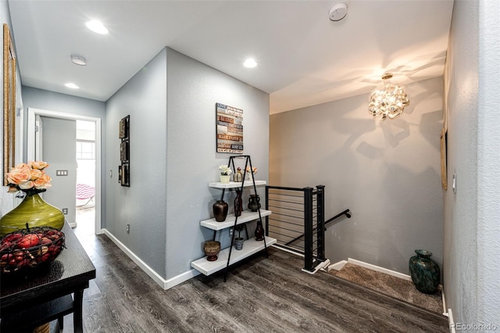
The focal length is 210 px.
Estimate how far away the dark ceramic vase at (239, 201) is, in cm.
266.0
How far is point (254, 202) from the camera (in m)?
2.992
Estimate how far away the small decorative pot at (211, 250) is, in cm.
241.2
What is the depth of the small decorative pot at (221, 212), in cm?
245.9
